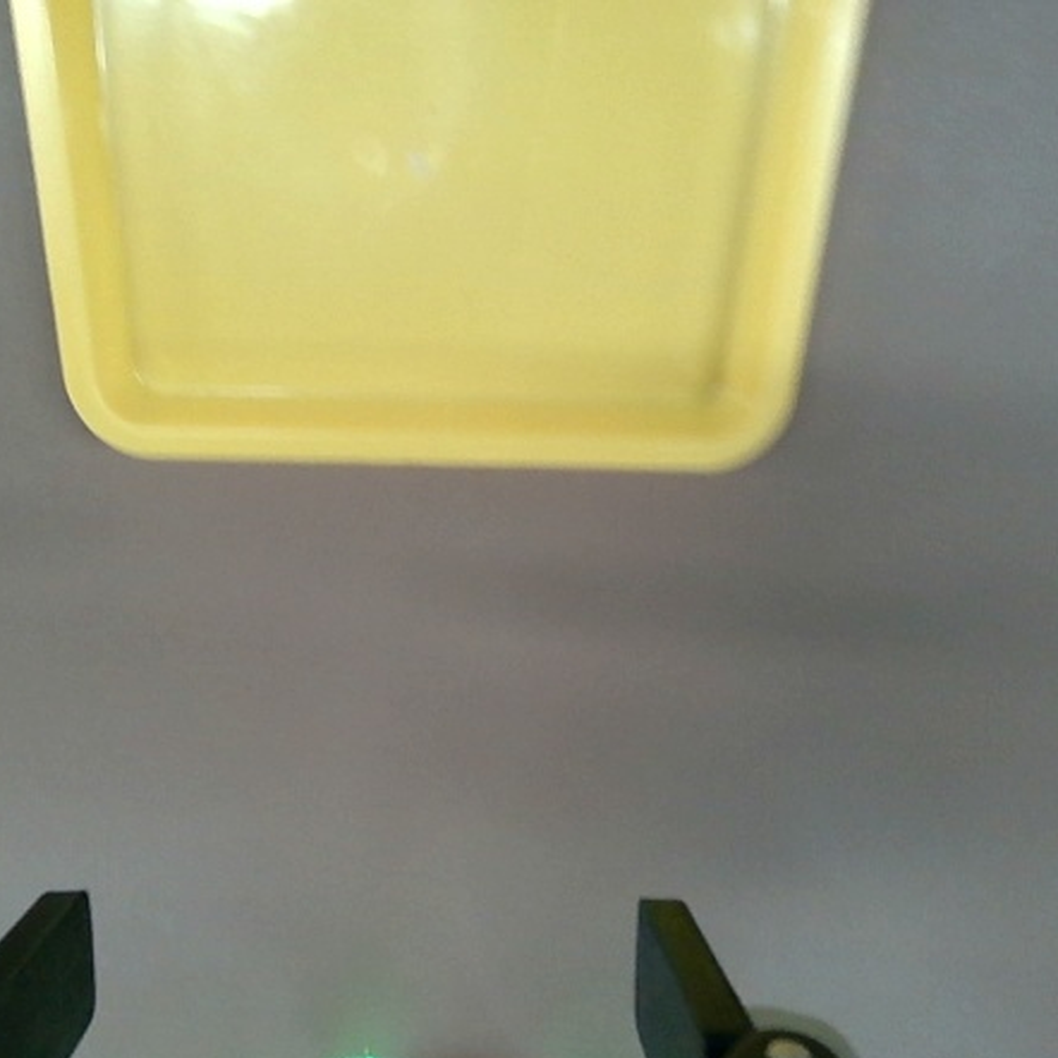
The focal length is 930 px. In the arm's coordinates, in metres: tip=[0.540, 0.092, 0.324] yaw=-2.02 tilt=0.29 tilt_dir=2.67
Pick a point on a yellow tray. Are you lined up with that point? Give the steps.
Yellow tray: at (511, 233)
Where the gripper would land: (409, 456)
Error right in the image ≈ 0.047 m
Error up in the image ≈ 0.098 m
Image right, in the arm's axes = (cos(yaw), sin(yaw)) = (cos(-2.02), sin(-2.02)) = (-0.434, -0.901)
Image up, in the arm's axes = (-sin(yaw), cos(yaw)) = (0.901, -0.434)
Move = error right · image right + error up · image up = 0.047 · (-0.434, -0.901) + 0.098 · (0.901, -0.434) = (0.068, -0.085) m
New position = tip + move = (0.540, 0.092) + (0.068, -0.085) = (0.608, 0.007) m
Length of the move = √(0.068² + (-0.085)²) = 0.109 m
Lined up (within 0.02 m)? 0.109 ≥ 0.02, so no
